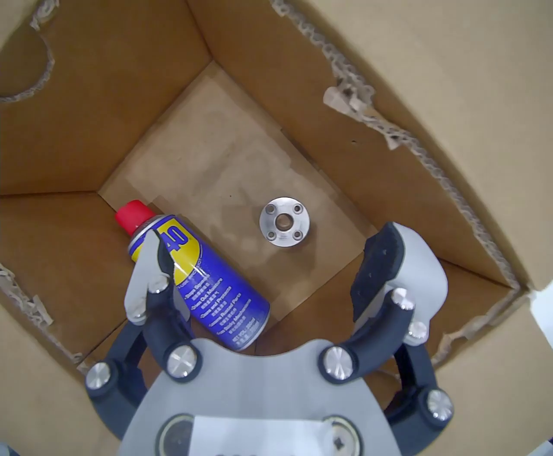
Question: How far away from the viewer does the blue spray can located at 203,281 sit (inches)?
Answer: 8.1 inches

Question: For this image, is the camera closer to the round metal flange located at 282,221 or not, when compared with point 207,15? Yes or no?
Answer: No

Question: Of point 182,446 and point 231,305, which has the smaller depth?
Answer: Point 182,446

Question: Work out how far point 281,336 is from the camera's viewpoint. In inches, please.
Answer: 9.7 inches

